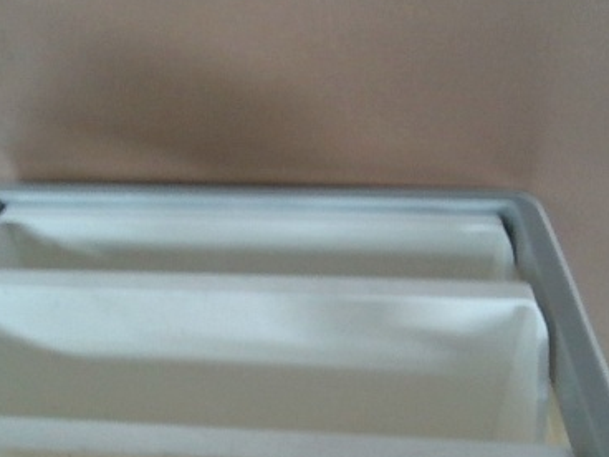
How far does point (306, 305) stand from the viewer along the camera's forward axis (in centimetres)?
25.3

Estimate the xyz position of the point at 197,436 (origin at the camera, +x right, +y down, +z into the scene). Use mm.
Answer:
(-36, 69, 209)

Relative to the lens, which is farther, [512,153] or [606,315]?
[606,315]

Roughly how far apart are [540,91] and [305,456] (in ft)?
0.618

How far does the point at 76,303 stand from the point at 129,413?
0.070 meters

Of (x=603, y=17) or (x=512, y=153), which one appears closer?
(x=603, y=17)

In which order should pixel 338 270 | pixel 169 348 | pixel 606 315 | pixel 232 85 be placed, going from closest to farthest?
1. pixel 169 348
2. pixel 232 85
3. pixel 338 270
4. pixel 606 315

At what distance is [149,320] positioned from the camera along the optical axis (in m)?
0.267

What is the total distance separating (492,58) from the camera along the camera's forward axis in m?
0.280

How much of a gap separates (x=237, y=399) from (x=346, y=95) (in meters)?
0.148

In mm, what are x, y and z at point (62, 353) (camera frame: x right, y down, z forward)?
(-109, 56, 284)

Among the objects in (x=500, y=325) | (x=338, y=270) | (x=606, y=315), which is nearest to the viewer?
(x=500, y=325)

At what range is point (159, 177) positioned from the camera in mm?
333

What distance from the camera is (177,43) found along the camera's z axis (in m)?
0.291

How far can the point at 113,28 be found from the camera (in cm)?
29.0

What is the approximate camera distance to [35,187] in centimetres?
33.3

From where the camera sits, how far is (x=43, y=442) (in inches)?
8.21

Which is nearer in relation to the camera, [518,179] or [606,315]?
[518,179]

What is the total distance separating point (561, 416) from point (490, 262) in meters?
0.100

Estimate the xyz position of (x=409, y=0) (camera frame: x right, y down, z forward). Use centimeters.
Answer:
(4.3, -9.3, 27.0)

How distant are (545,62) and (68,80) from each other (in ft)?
0.707

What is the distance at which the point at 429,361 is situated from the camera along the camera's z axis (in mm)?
266

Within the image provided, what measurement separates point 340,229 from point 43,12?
16.5 centimetres
